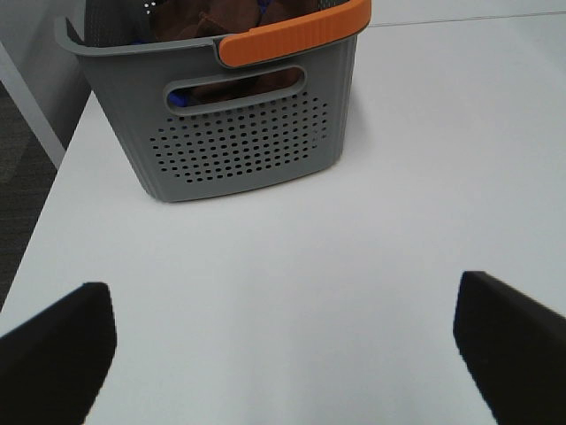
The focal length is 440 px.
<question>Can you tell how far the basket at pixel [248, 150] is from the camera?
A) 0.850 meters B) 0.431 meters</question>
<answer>B) 0.431 meters</answer>
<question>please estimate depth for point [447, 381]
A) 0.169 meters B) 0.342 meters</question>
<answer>B) 0.342 meters</answer>
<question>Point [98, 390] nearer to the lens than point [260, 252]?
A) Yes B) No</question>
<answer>A) Yes</answer>
